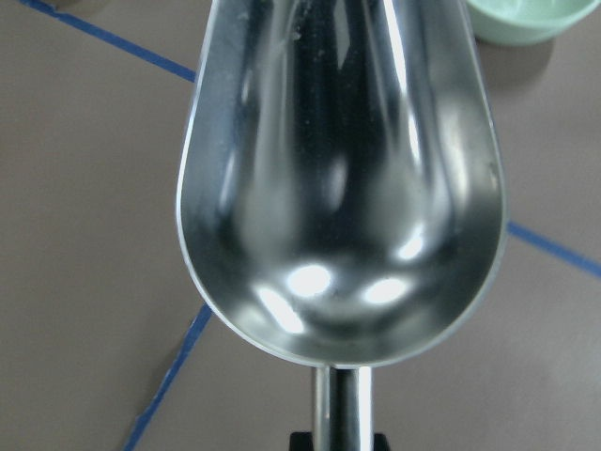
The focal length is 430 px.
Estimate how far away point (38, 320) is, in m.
0.335
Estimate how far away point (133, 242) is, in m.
0.348
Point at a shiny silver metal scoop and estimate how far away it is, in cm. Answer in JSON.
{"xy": [341, 199], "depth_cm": 14.5}
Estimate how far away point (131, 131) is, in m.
0.370
